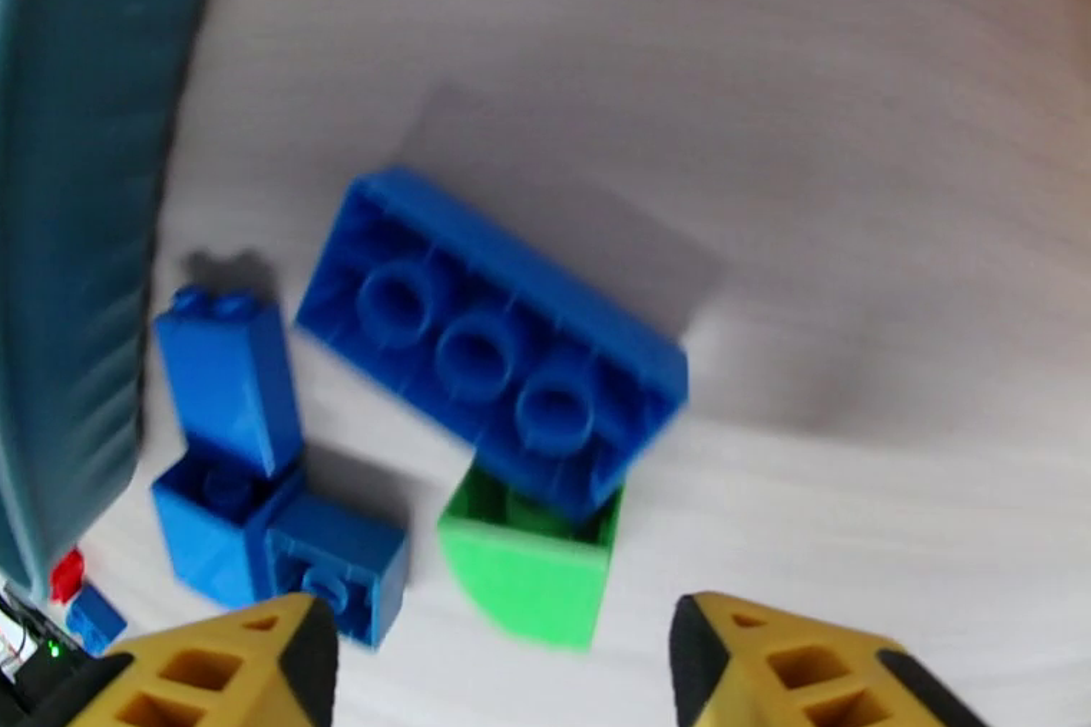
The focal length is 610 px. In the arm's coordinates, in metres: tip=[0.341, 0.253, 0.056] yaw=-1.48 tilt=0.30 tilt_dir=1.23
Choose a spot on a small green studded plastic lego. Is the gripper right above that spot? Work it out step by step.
Small green studded plastic lego: at (532, 577)
Spot straight below the gripper: (544, 586)
Error right in the picture ≈ -0.002 m
Error up in the picture ≈ 0.001 m
Picture right, in the arm's axes = (cos(yaw), sin(yaw)) = (cos(-1.48), sin(-1.48)) = (0.091, -0.996)
Picture up, in the arm's axes = (-sin(yaw), cos(yaw)) = (0.996, 0.091)
Move = error right · picture right + error up · picture up = -0.002 · (0.091, -0.996) + 0.001 · (0.996, 0.091) = (0.001, 0.002) m
Target = tip + move = (0.341, 0.253) + (0.001, 0.002) = (0.342, 0.255) m
Length of the move = √(0.001² + 0.002²) = 0.002 m
Lined up (within 0.02 m)? 0.002 < 0.02, so yes
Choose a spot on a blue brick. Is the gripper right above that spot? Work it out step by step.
Blue brick: at (489, 337)
Spot straight below the gripper: (544, 586)
Error right in the picture ≈ -0.012 m
Error up in the picture ≈ 0.041 m
Picture right, in the arm's axes = (cos(yaw), sin(yaw)) = (cos(-1.48), sin(-1.48)) = (0.091, -0.996)
Picture up, in the arm's axes = (-sin(yaw), cos(yaw)) = (0.996, 0.091)
Move = error right · picture right + error up · picture up = -0.012 · (0.091, -0.996) + 0.041 · (0.996, 0.091) = (0.040, 0.016) m
Target = tip + move = (0.341, 0.253) + (0.040, 0.016) = (0.381, 0.269) m
Length of the move = √(0.040² + 0.016²) = 0.043 m
Lined up (within 0.02 m)? 0.043 ≥ 0.02, so no
